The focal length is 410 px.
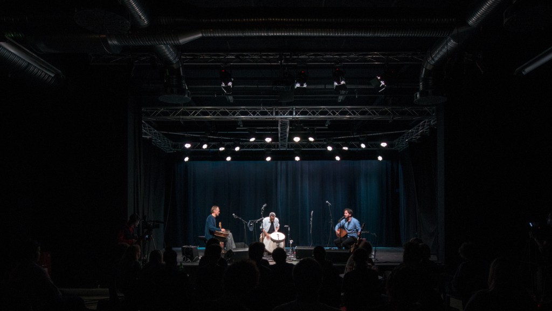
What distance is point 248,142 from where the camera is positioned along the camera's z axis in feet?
46.9

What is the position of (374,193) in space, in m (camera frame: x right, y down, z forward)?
(3.77, 1.46, 15.80)

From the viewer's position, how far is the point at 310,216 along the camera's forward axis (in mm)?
15883

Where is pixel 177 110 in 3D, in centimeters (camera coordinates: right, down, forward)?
(-254, -115, 1062)

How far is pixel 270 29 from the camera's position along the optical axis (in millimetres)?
5375

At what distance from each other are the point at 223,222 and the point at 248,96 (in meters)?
7.14

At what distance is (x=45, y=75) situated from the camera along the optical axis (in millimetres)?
6633

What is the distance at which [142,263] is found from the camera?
319 inches

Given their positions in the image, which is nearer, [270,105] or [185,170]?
[270,105]

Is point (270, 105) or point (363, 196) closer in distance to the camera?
point (270, 105)

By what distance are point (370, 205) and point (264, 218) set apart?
5.13 m

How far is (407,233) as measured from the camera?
48.4 feet

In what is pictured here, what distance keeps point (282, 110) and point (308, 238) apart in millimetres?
6404

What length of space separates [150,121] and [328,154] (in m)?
6.65

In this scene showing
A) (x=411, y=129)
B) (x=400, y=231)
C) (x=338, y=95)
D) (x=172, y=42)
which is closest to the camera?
(x=172, y=42)

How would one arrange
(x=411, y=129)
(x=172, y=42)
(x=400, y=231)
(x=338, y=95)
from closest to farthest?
1. (x=172, y=42)
2. (x=338, y=95)
3. (x=411, y=129)
4. (x=400, y=231)

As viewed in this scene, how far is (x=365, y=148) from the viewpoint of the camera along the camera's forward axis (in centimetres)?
1356

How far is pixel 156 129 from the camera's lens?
1311 centimetres

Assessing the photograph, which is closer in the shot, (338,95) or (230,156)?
(338,95)

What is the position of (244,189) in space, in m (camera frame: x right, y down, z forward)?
(-1.22, 1.33, 16.00)

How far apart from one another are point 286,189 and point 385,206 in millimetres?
3831

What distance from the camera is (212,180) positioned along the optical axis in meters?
16.0

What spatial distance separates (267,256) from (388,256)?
3580mm
